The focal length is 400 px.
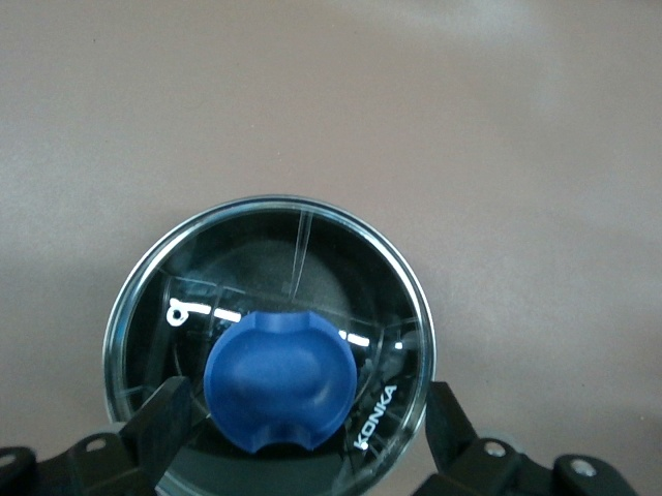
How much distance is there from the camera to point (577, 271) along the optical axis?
333 millimetres

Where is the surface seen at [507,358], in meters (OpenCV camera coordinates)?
(0.138, 0.084, 0.319)

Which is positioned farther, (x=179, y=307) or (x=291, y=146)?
(x=291, y=146)

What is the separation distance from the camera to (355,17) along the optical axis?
32.4 centimetres

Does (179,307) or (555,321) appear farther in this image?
(555,321)

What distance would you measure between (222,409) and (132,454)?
0.158 ft

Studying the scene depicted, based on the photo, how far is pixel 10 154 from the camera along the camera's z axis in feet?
0.917

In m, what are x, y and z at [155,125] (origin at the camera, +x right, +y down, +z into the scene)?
(-0.132, -0.094, 0.295)

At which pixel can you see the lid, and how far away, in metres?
(311,249), 0.287 metres

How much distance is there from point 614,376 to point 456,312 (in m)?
0.149

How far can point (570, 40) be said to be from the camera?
349 millimetres

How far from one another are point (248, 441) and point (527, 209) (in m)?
0.282

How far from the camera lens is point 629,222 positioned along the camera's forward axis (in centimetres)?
34.3

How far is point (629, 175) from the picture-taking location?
0.347 m

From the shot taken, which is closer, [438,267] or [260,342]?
[260,342]

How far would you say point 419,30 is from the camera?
33.0 centimetres

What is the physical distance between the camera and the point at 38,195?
28.0 cm

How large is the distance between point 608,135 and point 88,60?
42.6 cm
